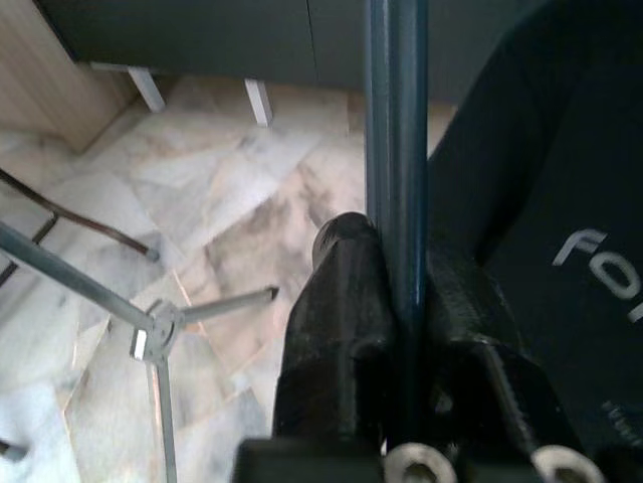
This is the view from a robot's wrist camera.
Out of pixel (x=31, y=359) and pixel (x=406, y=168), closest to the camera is pixel (x=406, y=168).
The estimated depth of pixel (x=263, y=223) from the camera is 1.026 m.
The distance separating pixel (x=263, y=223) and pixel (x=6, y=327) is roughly 0.648 m.
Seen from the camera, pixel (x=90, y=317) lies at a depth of 0.929 m.
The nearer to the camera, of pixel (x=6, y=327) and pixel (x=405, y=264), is pixel (x=405, y=264).
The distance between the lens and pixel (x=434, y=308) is 0.062 m.
